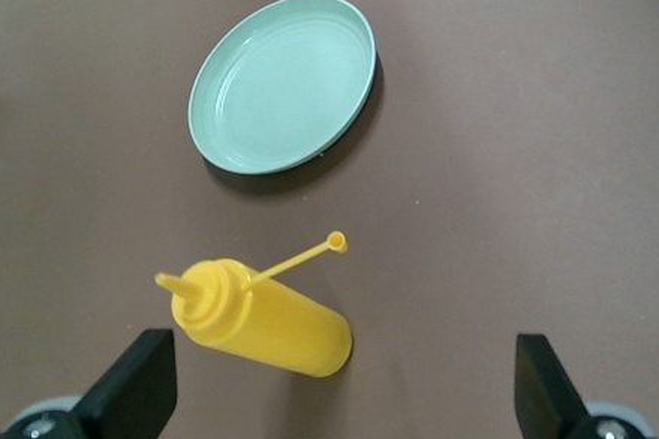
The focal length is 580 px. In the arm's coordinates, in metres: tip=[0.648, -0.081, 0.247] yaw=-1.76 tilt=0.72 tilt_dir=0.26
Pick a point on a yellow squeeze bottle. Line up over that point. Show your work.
Yellow squeeze bottle: pixel (229, 307)
Where the gripper would land: (511, 408)
Offset right in the image ≈ -0.116 m
Offset up in the image ≈ 0.044 m
Image right, in the arm's axes = (cos(yaw), sin(yaw)) = (cos(-1.76), sin(-1.76)) = (-0.188, -0.982)
Image up, in the arm's axes = (-sin(yaw), cos(yaw)) = (0.982, -0.188)
Move = offset right × image right + offset up × image up = -0.116 × (-0.188, -0.982) + 0.044 × (0.982, -0.188) = (0.065, 0.106) m
Target = tip + move = (0.648, -0.081) + (0.065, 0.106) = (0.713, 0.025) m
Distance to move = √(0.065² + 0.106²) = 0.124 m
Already lined up (within 0.02 m)? 0.124 ≥ 0.02, so no
